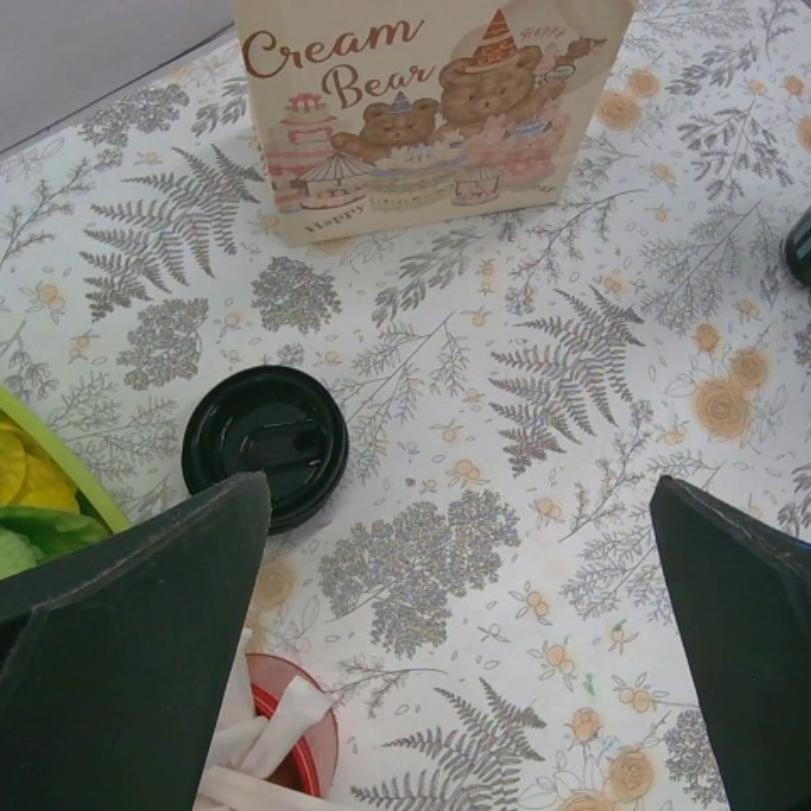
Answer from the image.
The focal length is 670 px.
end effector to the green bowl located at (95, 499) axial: 9.4 cm
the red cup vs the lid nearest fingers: the red cup
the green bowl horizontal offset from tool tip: 18.6 cm left
